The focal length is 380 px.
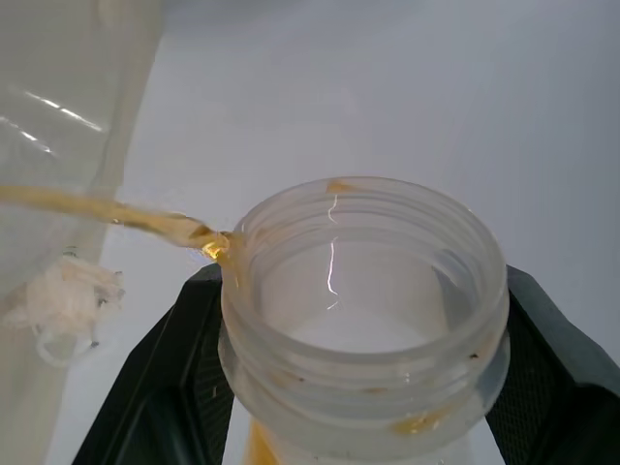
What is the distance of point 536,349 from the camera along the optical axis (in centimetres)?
6.4

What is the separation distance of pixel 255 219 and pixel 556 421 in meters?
0.064

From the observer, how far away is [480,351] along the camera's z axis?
0.222ft

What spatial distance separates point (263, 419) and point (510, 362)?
0.046m

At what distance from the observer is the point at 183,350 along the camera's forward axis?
0.062 metres

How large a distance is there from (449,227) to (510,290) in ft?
0.053

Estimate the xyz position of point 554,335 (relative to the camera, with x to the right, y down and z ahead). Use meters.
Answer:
(0.042, 0.017, 0.063)

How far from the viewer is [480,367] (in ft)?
0.221

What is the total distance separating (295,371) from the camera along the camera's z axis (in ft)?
0.203

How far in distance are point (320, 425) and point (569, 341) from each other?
0.044m

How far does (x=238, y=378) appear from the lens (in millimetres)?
69

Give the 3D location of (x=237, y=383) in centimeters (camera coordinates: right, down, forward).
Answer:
(-1.2, 2.8, 7.0)

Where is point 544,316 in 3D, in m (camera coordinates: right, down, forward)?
(0.042, 0.015, 0.067)

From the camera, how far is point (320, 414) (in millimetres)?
63

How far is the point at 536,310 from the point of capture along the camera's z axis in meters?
0.068

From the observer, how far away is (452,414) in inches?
2.63
